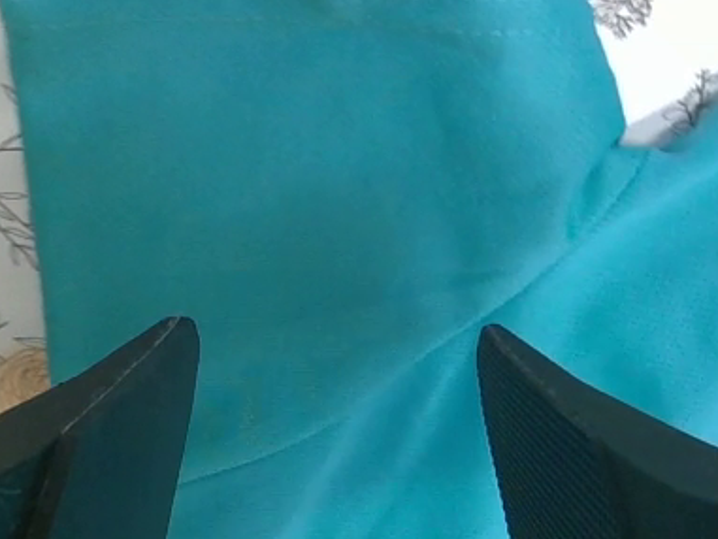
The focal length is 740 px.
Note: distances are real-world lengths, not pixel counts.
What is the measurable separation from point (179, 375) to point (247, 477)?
67 mm

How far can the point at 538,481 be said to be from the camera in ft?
0.345

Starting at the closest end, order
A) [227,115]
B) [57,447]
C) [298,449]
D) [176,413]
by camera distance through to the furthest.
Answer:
[57,447] → [176,413] → [227,115] → [298,449]

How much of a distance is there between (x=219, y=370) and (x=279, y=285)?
2.8 cm

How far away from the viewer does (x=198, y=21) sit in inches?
6.34

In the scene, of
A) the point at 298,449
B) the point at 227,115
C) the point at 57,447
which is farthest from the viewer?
the point at 298,449

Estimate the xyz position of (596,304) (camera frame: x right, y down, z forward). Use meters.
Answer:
(0.059, 0.009, 0.185)

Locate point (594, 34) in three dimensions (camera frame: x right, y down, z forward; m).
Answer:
(0.050, -0.050, 0.156)

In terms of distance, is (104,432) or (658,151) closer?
(104,432)

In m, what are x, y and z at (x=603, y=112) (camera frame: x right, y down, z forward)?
(0.052, -0.034, 0.158)

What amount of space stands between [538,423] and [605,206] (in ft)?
0.256

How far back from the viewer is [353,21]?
15.7 cm

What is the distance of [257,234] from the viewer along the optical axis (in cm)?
17.8

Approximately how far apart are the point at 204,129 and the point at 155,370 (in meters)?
0.068

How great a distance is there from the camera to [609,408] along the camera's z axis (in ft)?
0.327

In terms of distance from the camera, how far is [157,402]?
0.123 metres

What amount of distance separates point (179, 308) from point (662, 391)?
12.2 centimetres

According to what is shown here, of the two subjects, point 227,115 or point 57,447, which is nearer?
point 57,447

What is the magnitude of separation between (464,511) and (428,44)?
0.417 ft

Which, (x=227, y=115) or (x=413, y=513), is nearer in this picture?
(x=227, y=115)

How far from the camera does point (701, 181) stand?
0.175m

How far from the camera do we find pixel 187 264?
0.181 m

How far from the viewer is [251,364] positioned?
0.612ft
